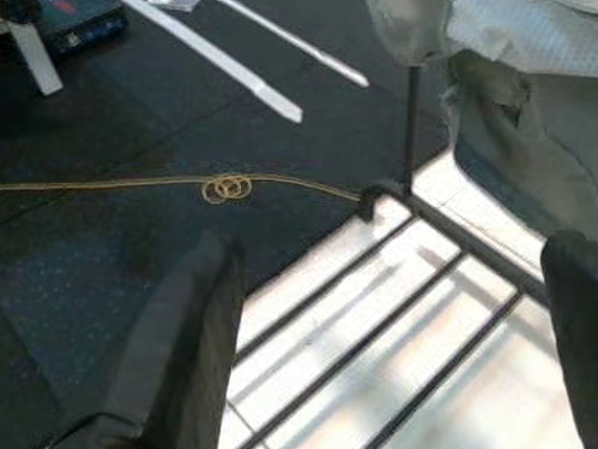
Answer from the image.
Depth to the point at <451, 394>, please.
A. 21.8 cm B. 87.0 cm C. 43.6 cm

B.

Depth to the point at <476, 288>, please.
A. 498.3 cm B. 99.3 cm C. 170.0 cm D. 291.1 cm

B.

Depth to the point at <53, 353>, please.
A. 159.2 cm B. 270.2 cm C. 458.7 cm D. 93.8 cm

D.

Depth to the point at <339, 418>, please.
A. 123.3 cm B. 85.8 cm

B.

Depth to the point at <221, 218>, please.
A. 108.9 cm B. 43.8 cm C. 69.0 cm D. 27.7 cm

A.

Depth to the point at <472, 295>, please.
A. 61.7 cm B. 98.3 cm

B.

